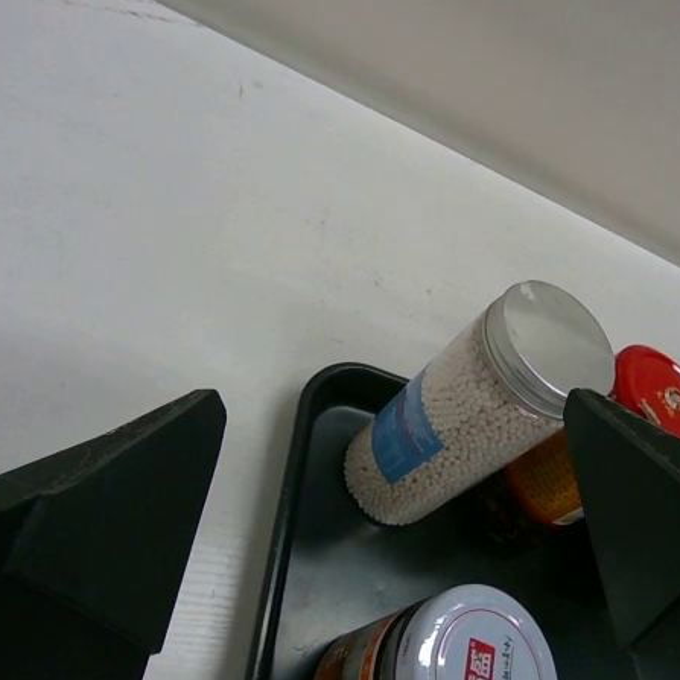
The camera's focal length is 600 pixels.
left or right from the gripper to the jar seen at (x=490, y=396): Right
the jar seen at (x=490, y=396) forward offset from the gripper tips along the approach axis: 49 millimeters
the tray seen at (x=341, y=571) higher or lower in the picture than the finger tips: Lower
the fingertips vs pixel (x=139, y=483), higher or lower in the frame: Higher
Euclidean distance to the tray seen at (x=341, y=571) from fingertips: 179 millimeters
